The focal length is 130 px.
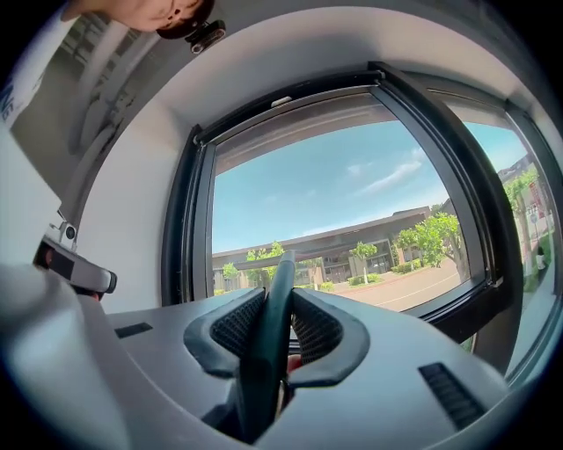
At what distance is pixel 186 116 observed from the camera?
47.2 cm

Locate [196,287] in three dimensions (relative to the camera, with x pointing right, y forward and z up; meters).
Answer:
(-0.253, 0.347, -0.201)

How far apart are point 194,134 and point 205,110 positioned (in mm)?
128

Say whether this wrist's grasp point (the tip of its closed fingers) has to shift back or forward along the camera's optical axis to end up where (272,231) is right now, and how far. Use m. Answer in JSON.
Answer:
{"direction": "forward", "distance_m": 0.311}

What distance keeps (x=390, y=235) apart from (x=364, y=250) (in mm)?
80

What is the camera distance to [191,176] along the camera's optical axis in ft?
1.44

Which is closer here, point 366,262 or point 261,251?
point 366,262

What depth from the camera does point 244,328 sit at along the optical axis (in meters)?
0.07

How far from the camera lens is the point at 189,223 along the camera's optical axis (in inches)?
15.36

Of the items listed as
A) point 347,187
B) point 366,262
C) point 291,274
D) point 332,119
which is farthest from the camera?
point 332,119

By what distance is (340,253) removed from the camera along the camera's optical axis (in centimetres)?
32.6

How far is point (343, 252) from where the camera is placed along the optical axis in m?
0.32

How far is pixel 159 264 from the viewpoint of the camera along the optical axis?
0.32 metres

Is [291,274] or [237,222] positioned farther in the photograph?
[237,222]

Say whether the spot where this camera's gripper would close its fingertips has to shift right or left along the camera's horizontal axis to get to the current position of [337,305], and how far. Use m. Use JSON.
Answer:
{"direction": "right", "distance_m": 0.041}

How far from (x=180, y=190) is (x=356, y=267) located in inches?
24.22

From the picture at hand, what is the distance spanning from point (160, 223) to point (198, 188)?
0.609ft

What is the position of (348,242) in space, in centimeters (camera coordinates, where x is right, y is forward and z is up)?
(18.5, 32.6, -5.2)

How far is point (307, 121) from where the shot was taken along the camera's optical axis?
0.47m

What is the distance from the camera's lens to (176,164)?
1.458 ft

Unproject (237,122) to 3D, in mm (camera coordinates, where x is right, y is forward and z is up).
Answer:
(-164, 446, 400)

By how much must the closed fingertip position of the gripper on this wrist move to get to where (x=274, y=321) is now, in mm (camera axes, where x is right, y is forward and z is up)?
(4, -25, -17)

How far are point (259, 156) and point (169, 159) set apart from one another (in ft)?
1.22

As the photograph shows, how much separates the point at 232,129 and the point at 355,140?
519mm

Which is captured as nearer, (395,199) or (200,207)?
(395,199)

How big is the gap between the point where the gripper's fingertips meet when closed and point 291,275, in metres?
0.02

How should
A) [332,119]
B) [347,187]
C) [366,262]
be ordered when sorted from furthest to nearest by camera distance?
[332,119], [347,187], [366,262]
